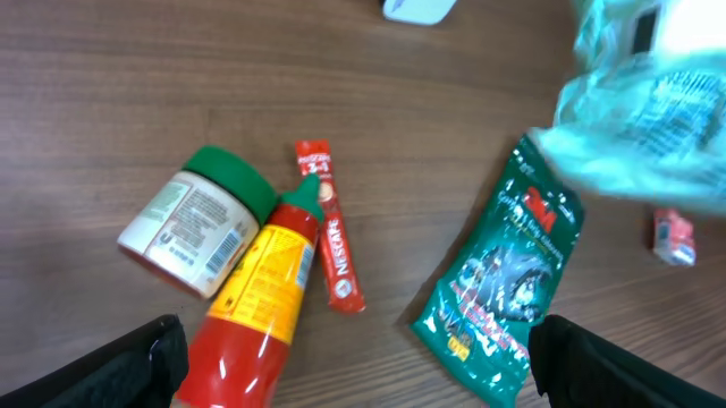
(1) Should the operator aim the camera further right or left to frame the green lid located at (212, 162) in the middle?
Solution: left
(2) To slide the pale teal tissue pack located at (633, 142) away from the centre of the photo, which side of it should you push on, left or right?
Solution: left
(3) If the pale teal tissue pack is struck on the side facing away from the green lid, which way does it get knocked from the camera's view, right or left?
Solution: left
(4) If a radar at the camera scanned the scene, which of the green lid or the pale teal tissue pack would give the longer echo delay?
Solution: the green lid
(5) To stretch a string straight from the camera to one object, which needs the longer string, the pale teal tissue pack or the green lid?
Solution: the green lid
